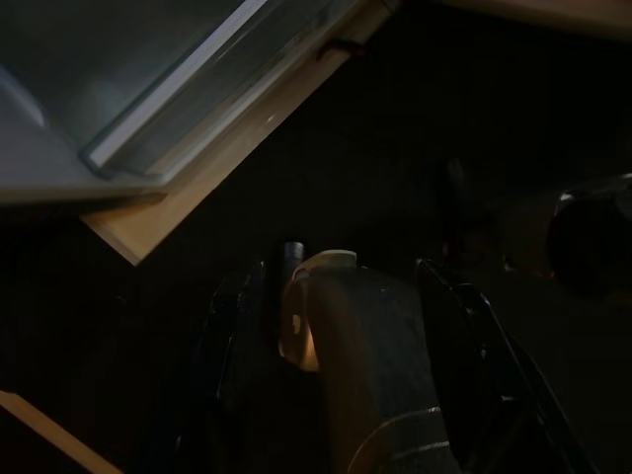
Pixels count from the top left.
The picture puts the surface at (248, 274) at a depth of 9 cm.
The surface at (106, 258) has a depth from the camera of 67 cm.
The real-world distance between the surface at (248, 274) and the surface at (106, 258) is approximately 66 cm.
